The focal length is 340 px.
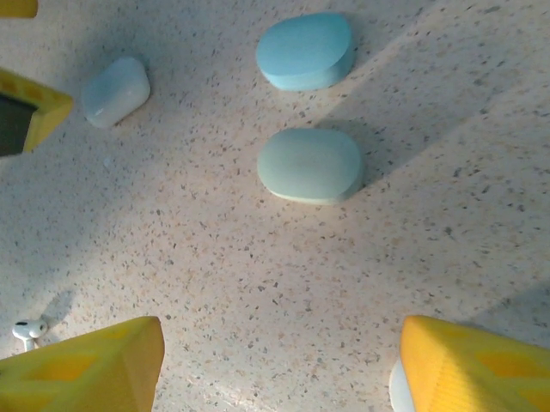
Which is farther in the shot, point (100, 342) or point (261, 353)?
point (261, 353)

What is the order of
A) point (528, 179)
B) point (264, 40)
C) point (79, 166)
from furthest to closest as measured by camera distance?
point (79, 166) > point (264, 40) > point (528, 179)

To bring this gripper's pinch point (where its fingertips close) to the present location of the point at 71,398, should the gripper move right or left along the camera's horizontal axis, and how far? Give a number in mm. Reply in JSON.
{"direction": "left", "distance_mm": 36}

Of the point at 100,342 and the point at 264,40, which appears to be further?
the point at 264,40

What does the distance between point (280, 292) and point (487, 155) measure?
0.136m

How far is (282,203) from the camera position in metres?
0.211

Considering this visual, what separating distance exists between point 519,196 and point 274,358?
15.7cm

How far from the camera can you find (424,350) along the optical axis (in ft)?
0.262

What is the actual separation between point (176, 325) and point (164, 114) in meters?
0.157

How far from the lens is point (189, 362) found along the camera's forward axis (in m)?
0.214

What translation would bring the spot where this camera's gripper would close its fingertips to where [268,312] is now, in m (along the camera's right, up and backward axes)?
(-0.006, -0.027, -0.109)

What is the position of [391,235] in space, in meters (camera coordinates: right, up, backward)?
(0.063, -0.014, -0.185)

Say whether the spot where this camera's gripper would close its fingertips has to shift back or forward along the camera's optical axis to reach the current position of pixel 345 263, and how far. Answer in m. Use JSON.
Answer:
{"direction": "forward", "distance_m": 0.098}

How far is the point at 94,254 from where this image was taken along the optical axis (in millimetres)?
261

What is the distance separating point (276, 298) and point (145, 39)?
0.792 ft

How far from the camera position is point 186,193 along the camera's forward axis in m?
0.239

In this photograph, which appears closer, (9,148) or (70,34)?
(9,148)

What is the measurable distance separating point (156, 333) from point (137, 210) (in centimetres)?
18.1

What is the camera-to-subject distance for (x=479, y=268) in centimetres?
16.7

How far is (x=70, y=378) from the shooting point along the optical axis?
7.2cm

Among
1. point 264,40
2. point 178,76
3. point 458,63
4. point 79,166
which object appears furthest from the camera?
point 79,166

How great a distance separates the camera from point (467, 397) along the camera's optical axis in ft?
0.205

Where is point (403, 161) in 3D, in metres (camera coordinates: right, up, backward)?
(0.072, 0.027, -0.190)

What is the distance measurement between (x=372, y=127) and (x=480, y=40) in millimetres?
75

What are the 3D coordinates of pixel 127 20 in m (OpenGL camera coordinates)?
(-0.132, 0.169, -0.297)

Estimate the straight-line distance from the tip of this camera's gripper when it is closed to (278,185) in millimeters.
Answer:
105

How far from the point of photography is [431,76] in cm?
19.3
